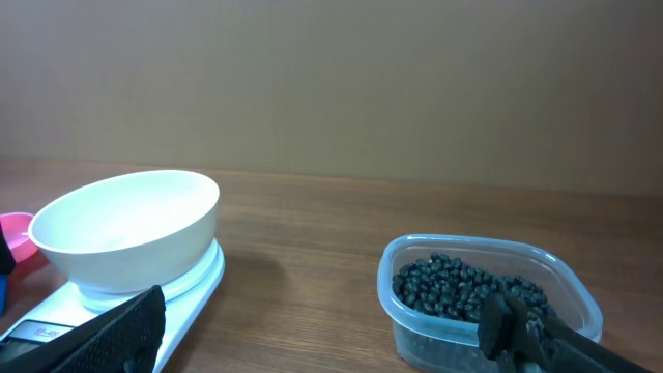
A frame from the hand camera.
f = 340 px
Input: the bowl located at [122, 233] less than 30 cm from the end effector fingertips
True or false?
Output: False
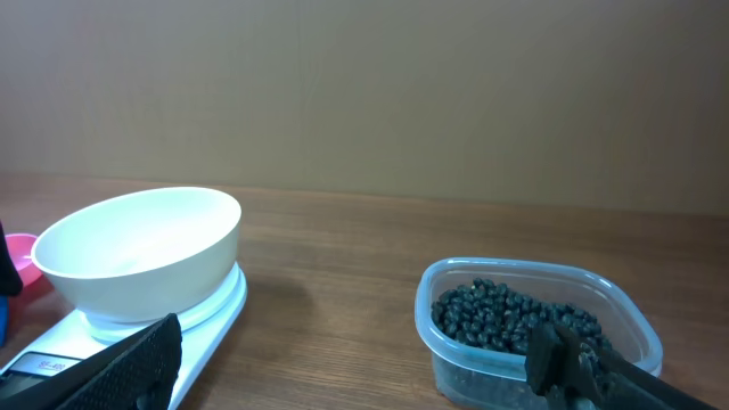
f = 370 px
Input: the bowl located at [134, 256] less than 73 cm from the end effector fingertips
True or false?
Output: True
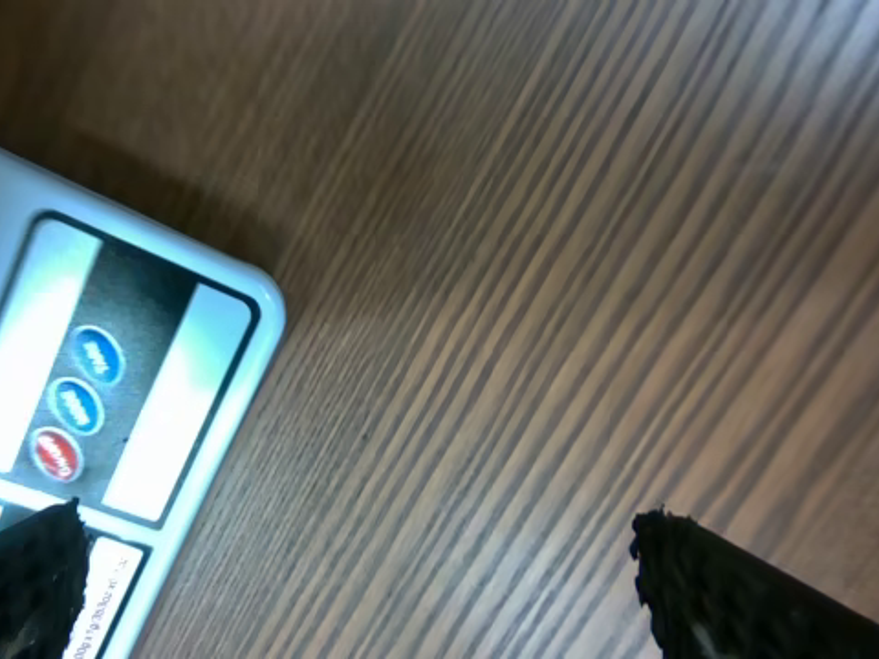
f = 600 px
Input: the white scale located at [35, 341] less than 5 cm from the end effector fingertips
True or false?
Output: False
